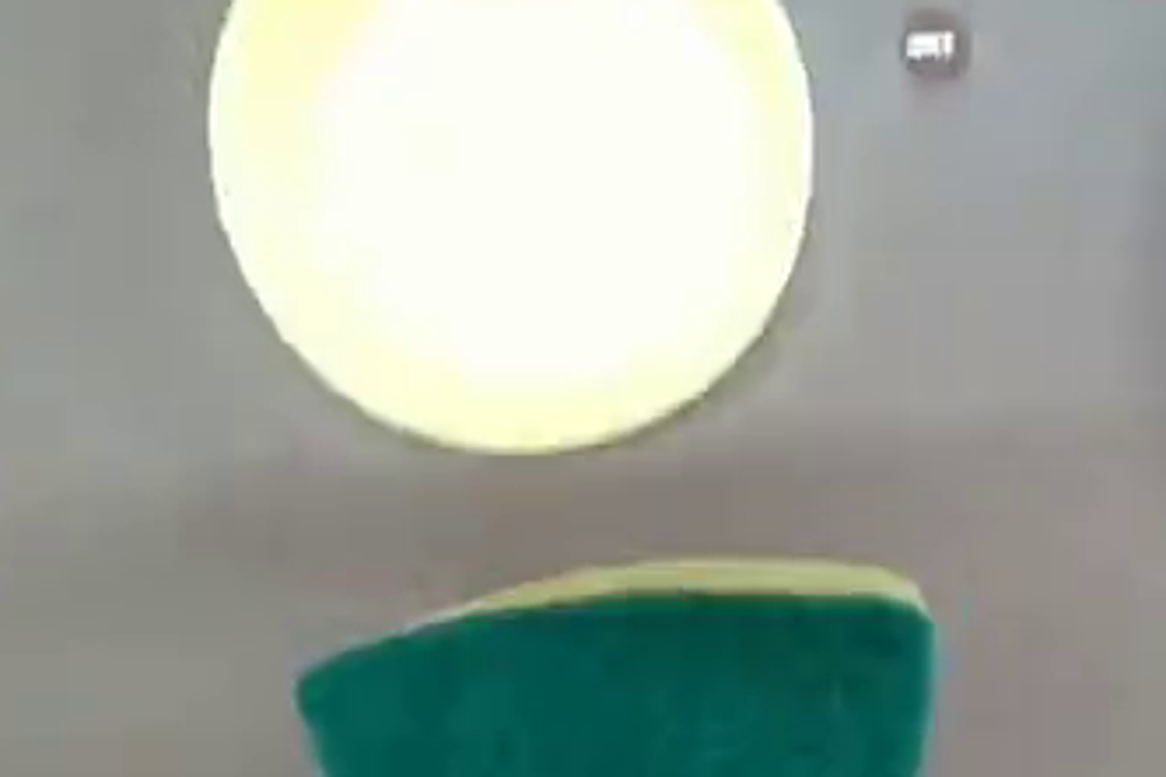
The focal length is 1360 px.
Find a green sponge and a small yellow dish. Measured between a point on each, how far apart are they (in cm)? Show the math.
Green sponge: pixel (635, 775), depth ≈ 12.7 cm
Small yellow dish: pixel (509, 85), depth ≈ 30.0 cm
Gap in the image plane ≈ 13.5 cm
Depth gap = 30.0 − 12.7 = 17.3 cm
Straight-line distance = √(gap in the image plane² + depth gap²) = √(13.5² + 17.3²) = 21.9 cm
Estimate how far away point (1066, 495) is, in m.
0.34
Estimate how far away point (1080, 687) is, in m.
0.35
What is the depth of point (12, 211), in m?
0.31
